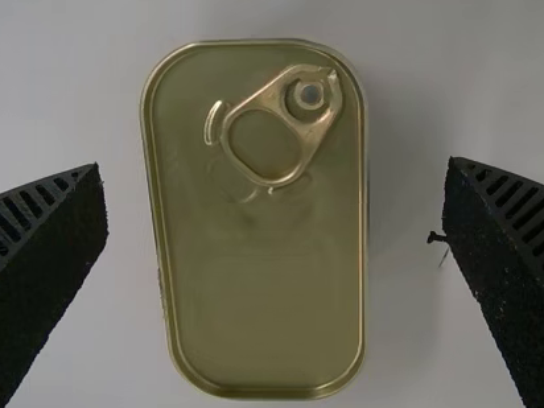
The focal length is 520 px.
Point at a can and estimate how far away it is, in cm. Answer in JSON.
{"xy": [254, 123], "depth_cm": 13.5}
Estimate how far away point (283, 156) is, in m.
0.14
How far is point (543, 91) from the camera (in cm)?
17.8
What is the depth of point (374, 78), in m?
0.18
